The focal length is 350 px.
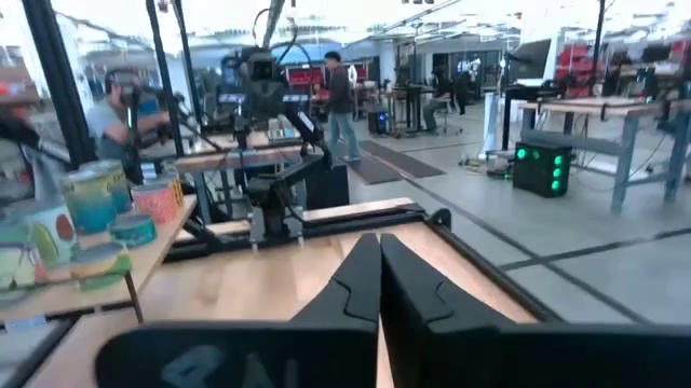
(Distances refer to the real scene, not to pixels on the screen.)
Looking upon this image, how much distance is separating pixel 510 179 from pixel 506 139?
60.0cm

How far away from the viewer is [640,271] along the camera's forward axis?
6.946 feet

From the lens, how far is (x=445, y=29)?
528.2 centimetres

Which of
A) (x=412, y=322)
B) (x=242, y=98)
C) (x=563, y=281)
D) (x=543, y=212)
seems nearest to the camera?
(x=412, y=322)

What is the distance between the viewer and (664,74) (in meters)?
3.088

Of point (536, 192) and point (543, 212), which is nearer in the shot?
point (543, 212)

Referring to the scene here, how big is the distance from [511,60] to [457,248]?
379.9 cm

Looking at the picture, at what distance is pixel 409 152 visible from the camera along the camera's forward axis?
5.628 meters

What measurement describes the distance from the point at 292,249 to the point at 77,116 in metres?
0.516

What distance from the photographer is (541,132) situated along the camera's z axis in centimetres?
360.1

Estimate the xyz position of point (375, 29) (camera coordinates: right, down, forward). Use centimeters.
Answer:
(45.6, -243.5, 521.2)

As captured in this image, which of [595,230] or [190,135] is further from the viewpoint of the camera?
[595,230]

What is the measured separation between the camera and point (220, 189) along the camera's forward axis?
10.314 feet

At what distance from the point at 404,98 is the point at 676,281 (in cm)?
430.4

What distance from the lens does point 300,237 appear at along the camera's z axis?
837mm

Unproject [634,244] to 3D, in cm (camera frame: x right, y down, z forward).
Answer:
(204.3, 37.0, 243.3)

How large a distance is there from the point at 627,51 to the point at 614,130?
3.410 ft

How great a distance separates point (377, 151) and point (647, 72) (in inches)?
136.38

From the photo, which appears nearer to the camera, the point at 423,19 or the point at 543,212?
the point at 543,212

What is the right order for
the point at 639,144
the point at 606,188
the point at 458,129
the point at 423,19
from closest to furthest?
the point at 606,188, the point at 639,144, the point at 423,19, the point at 458,129

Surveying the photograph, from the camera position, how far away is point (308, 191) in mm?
2770

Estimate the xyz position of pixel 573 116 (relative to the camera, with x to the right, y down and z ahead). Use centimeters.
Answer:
(235.4, -77.1, 355.3)

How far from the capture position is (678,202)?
303.8cm
